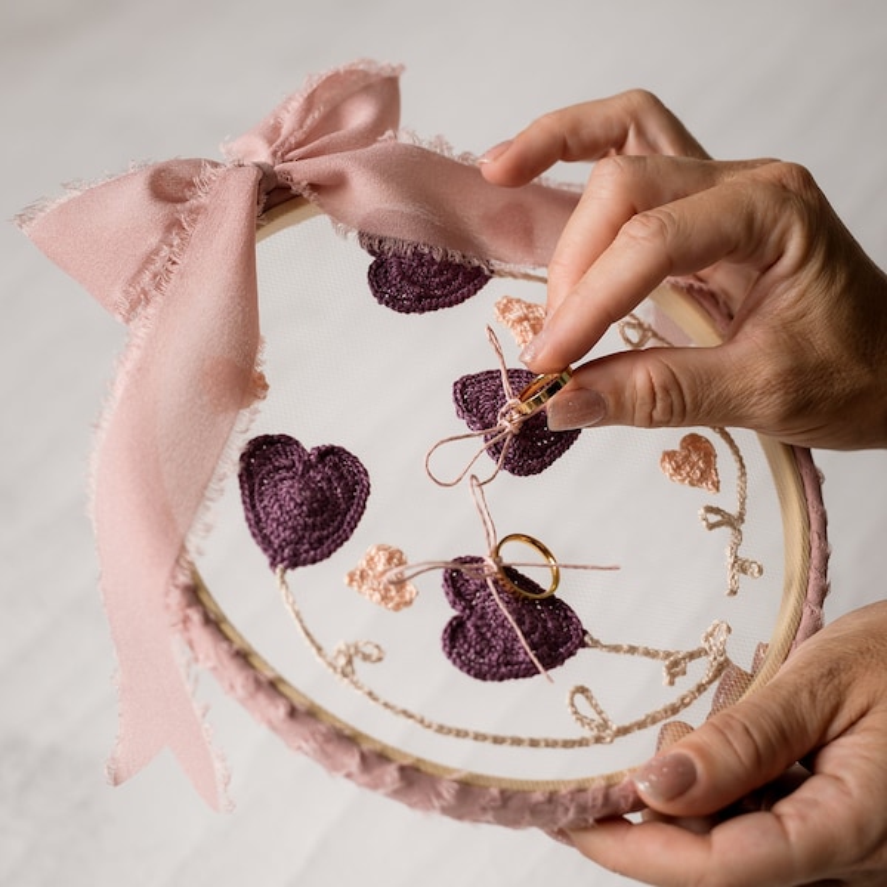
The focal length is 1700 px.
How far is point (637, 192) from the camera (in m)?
0.56
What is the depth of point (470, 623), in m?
0.51
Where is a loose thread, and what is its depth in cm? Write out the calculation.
Location: (484, 569)
Edge pixels: (392, 566), (614, 569)
Span in the image = sqrt((614 - 392)**2 + (569 - 566)**2) = 222 px
Real span ~ 6.8 cm
Depth = focal length * real span / span in the image = 1700 * 6.8 / 222 = 52.1 cm
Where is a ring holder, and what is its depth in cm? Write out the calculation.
Location: (401, 521)
Edge pixels: (93, 189), (697, 722)
Span in the image = sqrt((697 - 93)**2 + (722 - 189)**2) = 806 px
Real span ~ 25.8 cm
Depth = focal length * real span / span in the image = 1700 * 25.8 / 806 = 54.4 cm
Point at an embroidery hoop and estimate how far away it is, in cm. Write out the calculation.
Location: (221, 382)
Edge pixels: (132, 175), (629, 807)
Span in the image = sqrt((629 - 132)**2 + (807 - 175)**2) = 804 px
Real span ~ 24.2 cm
Depth = focal length * real span / span in the image = 1700 * 24.2 / 804 = 51.2 cm
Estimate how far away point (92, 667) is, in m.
0.72
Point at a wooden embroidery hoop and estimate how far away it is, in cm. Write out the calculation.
Location: (479, 785)
Edge pixels: (280, 732), (821, 537)
Span in the image = sqrt((821 - 280)**2 + (732 - 537)**2) = 575 px
Real span ~ 16.4 cm
Depth = focal length * real span / span in the image = 1700 * 16.4 / 575 = 48.5 cm
